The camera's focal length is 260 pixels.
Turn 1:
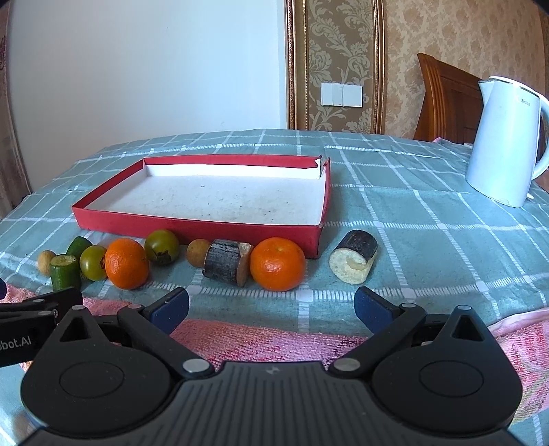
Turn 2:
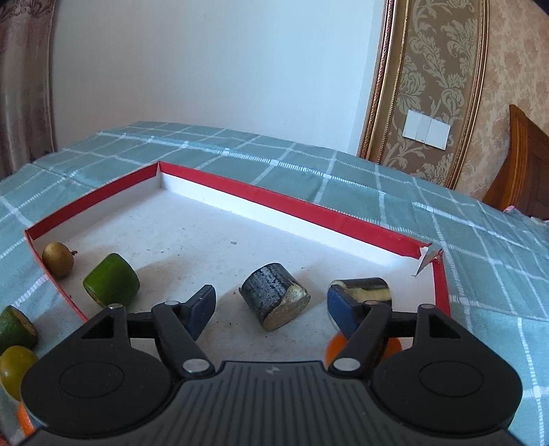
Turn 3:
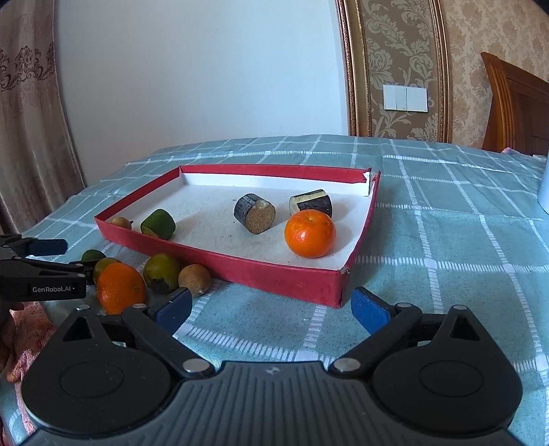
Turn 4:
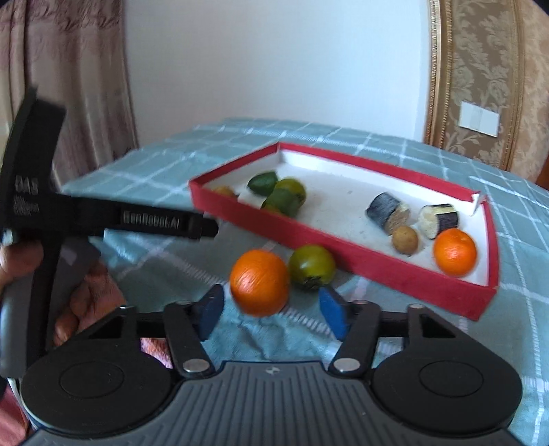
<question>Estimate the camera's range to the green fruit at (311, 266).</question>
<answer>18 centimeters</answer>
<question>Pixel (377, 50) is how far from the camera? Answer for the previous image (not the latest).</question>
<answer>64 centimeters</answer>
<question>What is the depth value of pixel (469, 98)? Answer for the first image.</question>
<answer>89 centimeters</answer>
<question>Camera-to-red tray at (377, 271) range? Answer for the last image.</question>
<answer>18 centimeters</answer>
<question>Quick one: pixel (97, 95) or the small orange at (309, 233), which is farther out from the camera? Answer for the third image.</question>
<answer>pixel (97, 95)</answer>
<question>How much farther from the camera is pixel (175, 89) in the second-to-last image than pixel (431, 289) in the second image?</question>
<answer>66 centimeters</answer>
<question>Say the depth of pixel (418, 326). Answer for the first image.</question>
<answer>7 centimeters</answer>
